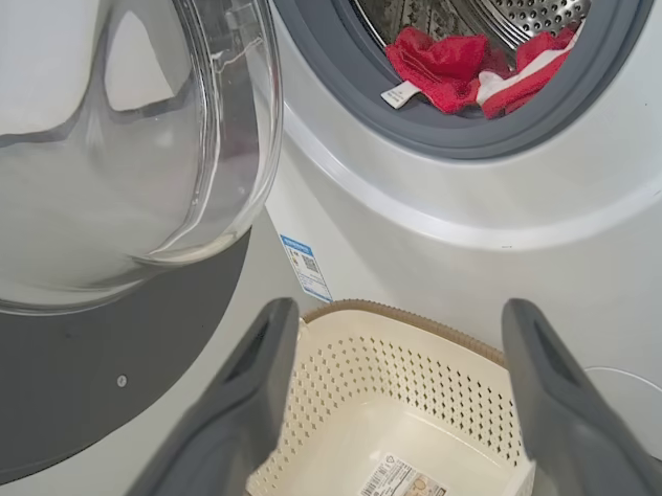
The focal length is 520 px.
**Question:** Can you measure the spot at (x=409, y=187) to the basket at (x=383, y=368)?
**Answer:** Roughly 215 mm.

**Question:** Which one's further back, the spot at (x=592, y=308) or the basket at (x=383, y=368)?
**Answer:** The basket at (x=383, y=368).

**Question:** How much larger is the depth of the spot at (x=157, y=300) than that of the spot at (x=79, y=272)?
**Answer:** Roughly 73 mm.

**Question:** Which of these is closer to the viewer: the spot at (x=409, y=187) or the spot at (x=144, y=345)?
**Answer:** The spot at (x=144, y=345).

